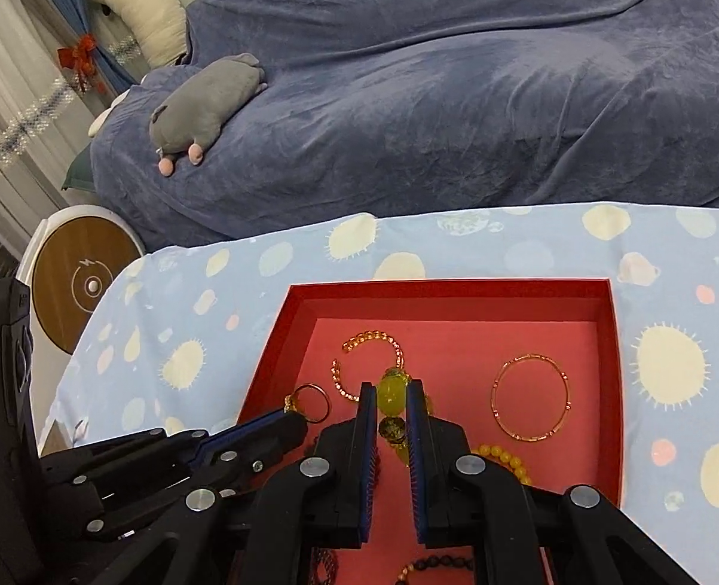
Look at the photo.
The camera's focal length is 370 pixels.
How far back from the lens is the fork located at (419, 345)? fork not visible
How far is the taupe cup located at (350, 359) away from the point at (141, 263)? not in frame
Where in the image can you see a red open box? (614, 355)
